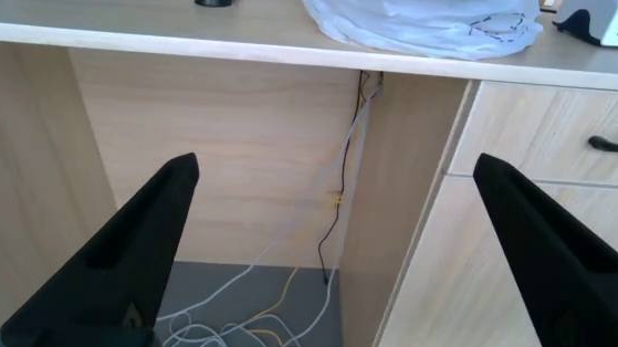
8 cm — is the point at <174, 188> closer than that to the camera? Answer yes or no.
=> no
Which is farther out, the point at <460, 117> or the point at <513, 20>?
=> the point at <460, 117>
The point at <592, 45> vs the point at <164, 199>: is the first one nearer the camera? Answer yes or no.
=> no
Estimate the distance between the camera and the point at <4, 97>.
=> 67 cm
